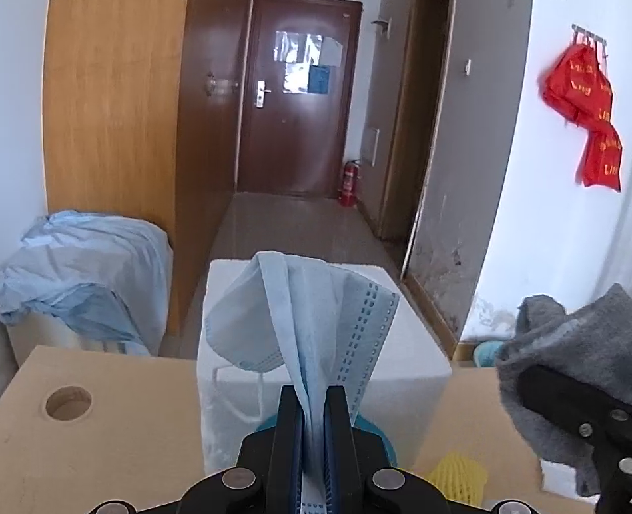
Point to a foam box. [395, 362]
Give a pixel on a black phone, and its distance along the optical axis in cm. Not in view
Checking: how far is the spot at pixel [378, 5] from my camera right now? 345 centimeters
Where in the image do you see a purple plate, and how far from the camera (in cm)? Can't see any purple plate
